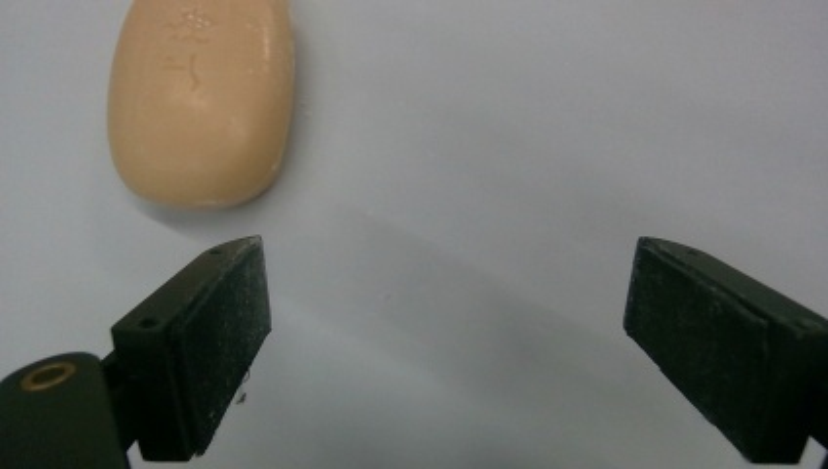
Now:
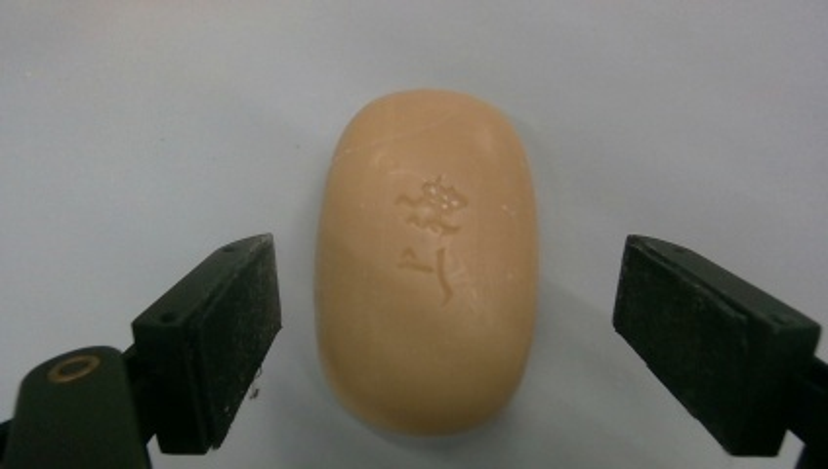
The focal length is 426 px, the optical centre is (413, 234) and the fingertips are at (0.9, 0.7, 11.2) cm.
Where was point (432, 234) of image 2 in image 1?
[187, 45]
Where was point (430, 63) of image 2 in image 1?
out of view
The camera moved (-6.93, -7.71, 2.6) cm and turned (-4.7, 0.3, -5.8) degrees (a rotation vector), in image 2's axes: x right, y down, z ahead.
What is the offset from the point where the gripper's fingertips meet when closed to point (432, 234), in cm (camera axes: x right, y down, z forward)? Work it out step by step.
In image 1: (187, 45)
Lens distortion: small
Corrected for the turn = (187, 45) rotated by (4.7, -0.3, 5.8) degrees = (197, -23)
Parallax in y = -23 - 234 = -257 px
Pixels from centre = -23 - 234 = -257 px
Depth = (focal length * move down - pixels from centre * move ahead) / parallax = (426 * (-7.71) - (-257) * 2.6) / (-257) = (-3284.46 - (-668.2)) / (-257) = -2616.26 / (-257) = 10.2 cm
Right of the camera = (x - centre x) * depth / focal length = (432 - 413) * 10.2 / 426 = 0.5 cm
Down from the camera = (y - centre y) * depth / focal length = (234 - 234) * 10.2 / 426 = 0.0 cm
From the fingertips = (right, down, depth) - fingertips = (0.5, 0.0, 10.2) - (0.9, 0.7, 11.2) = (-0.4, -0.7, -1.0) cm
Between the fingers? yes
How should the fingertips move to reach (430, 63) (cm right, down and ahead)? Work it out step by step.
In image 1: out of view, so can't triangulate
Estimated depth ≈ 13.8 cm
Right of the camera = (x - centre x) * depth / focal length = (430 - 413) * 13.8 / 426 = 0.6 cm
Down from the camera = (y - centre y) * depth / focal length = (63 - 234) * 13.8 / 426 = -5.5 cm
From the fingertips = (right, down, depth) - fingertips = (0.6, -5.5, 13.8) - (0.9, 0.7, 11.2) = (-0.3, -6.2, 2.6) cm
Between the fingers? no
